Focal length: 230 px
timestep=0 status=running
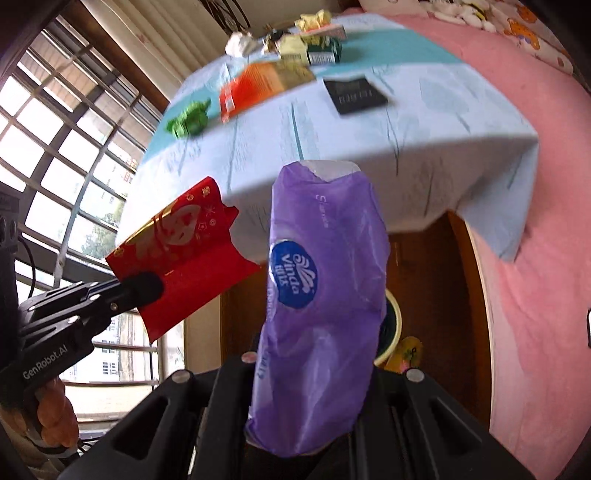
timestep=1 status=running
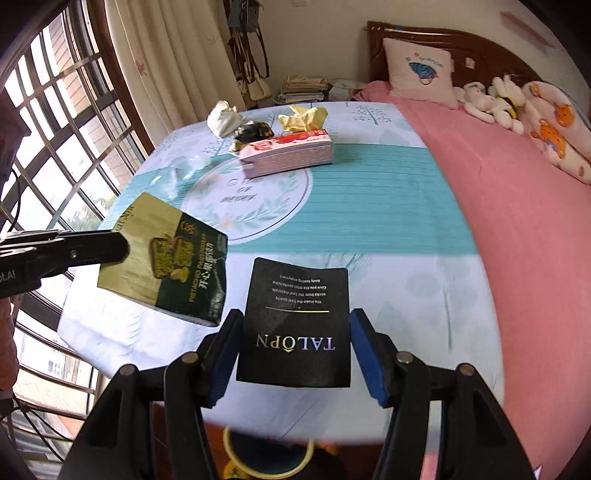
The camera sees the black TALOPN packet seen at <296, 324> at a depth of 115 millimetres.
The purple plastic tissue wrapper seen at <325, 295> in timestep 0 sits 80 millimetres from the camera.
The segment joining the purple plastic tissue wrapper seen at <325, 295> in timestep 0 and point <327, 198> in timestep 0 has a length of 45 millimetres.
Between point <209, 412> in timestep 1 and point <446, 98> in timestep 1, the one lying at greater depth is point <446, 98> in timestep 1.
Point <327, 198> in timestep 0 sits 101 millimetres from the camera.
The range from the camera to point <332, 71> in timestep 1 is 1005 millimetres.
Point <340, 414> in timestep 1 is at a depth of 147 millimetres.
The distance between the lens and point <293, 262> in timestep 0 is 81 millimetres.
